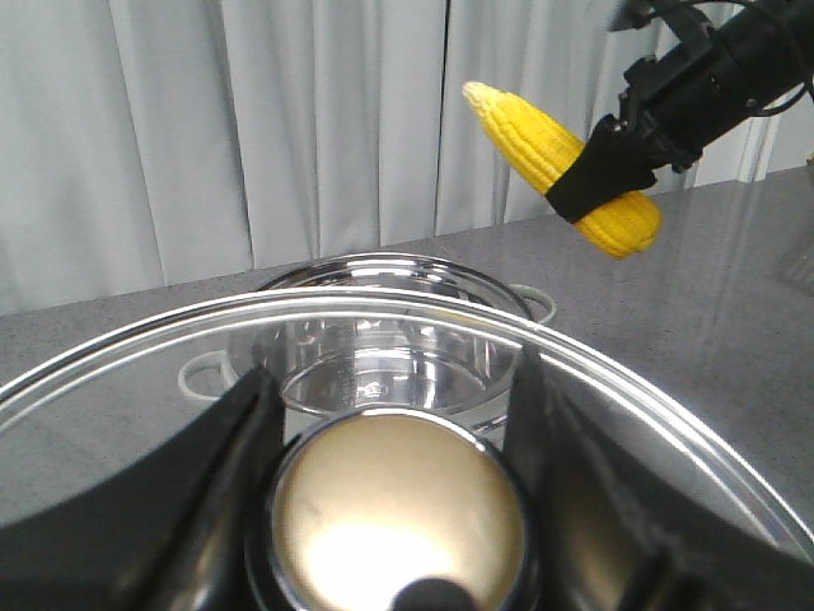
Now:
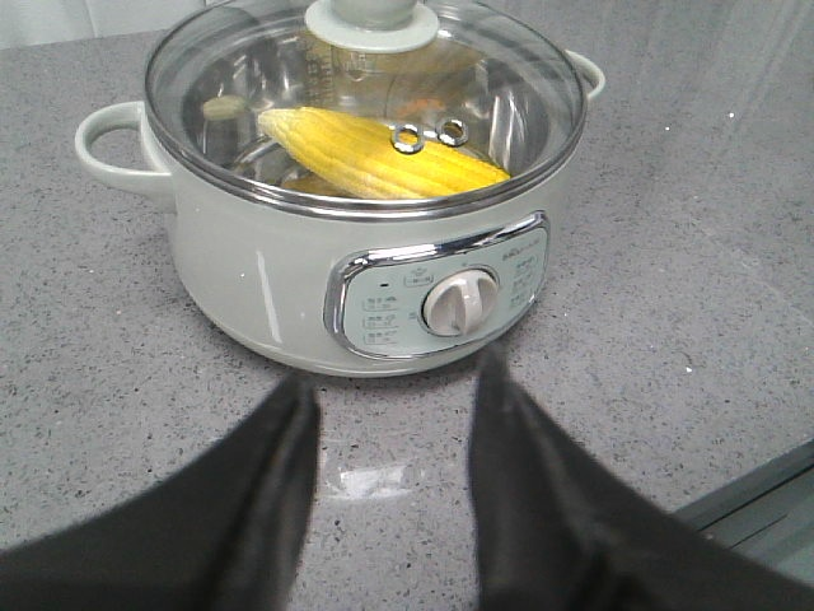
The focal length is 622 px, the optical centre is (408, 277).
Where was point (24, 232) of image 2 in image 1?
[109, 448]
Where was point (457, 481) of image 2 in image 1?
out of view
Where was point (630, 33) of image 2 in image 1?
[591, 258]
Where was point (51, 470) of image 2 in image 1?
out of view
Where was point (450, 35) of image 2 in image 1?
[440, 281]
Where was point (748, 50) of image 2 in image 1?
[690, 266]
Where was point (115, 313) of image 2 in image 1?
hidden
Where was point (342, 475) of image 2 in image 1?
out of view
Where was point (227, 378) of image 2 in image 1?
hidden
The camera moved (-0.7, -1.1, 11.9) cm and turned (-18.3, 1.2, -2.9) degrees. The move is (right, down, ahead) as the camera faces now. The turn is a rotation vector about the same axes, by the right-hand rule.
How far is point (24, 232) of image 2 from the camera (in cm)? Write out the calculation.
Same point in image 1: (109, 448)
Lens distortion: small
With the camera's turn undone = (109, 448) rotated by (18.3, -1.2, 2.9) degrees = (99, 231)
Shift in x = 99 - 24 = 75 px
Pixels from centre = 99 - 408 = -309 px
Depth = (focal length × move right - pixels from centre × move ahead) / shift = (622 × (-0.7) - (-309) × 11.9) / 75 = (-435.4 - (-3677.1)) / 75 = 3241.7 / 75 = 43.2 cm
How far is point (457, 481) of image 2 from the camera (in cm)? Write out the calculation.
Same point in image 1: out of view, so can't triangulate
Depth ≈ 32.4 cm
